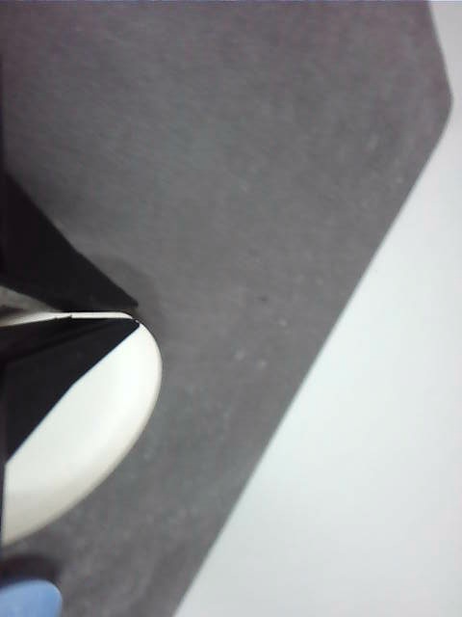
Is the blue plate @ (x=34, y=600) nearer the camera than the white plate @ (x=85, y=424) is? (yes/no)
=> no
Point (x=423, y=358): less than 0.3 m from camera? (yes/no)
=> no
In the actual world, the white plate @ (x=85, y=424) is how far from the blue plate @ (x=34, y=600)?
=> 0.23 m
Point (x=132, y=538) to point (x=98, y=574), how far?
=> 0.05 m
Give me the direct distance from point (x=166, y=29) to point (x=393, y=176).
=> 0.44 m
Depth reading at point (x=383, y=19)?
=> 0.40 m
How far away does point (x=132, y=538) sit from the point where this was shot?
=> 0.56 m
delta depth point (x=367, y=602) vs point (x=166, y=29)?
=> 0.41 m
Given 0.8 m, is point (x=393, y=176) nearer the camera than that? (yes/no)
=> yes
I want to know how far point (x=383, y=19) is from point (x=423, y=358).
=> 0.43 m
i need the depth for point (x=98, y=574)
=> 0.54 m
